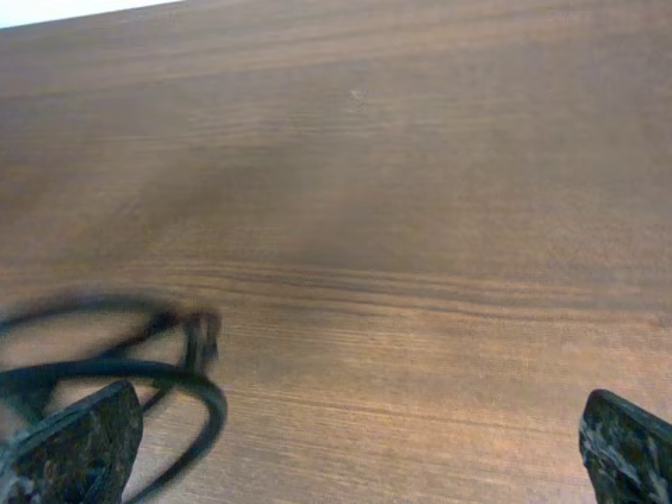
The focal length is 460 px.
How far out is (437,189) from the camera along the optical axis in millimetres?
372

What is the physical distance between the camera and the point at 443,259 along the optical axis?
0.344m

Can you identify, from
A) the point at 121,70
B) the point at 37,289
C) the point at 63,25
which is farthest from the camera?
the point at 63,25

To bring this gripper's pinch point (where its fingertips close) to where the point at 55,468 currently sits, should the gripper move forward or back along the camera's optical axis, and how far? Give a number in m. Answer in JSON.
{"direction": "back", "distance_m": 0.023}

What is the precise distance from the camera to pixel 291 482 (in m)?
0.306

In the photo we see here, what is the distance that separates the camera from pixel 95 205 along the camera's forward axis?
0.481 meters

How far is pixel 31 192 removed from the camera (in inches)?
20.47

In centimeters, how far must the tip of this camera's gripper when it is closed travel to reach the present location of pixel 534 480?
22.9

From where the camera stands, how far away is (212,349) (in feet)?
1.204

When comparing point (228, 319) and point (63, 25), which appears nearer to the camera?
point (228, 319)

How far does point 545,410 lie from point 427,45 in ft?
1.164

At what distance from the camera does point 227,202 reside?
1.417ft

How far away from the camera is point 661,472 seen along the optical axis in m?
0.069

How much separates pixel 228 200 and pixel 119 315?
0.455ft

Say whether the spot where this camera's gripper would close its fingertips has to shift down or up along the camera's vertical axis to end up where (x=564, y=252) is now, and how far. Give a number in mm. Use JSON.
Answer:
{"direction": "up", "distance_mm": 34}

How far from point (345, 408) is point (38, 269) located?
0.344 m

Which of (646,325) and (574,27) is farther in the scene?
(574,27)

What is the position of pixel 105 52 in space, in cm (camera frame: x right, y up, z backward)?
(-29.9, 26.0, -60.6)

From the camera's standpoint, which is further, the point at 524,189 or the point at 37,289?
the point at 37,289

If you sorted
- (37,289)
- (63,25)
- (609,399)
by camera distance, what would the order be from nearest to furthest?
(609,399) < (37,289) < (63,25)

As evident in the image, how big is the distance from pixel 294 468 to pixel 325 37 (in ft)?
1.401

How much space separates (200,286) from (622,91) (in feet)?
1.288

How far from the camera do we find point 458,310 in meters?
0.324

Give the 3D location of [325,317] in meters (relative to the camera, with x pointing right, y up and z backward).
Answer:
(-0.007, -0.050, -0.351)

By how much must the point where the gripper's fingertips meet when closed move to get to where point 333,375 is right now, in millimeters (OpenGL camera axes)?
(-7, -55, -234)

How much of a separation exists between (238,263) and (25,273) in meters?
0.233

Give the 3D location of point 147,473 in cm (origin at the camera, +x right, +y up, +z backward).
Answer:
(-13.6, -16.1, -33.8)
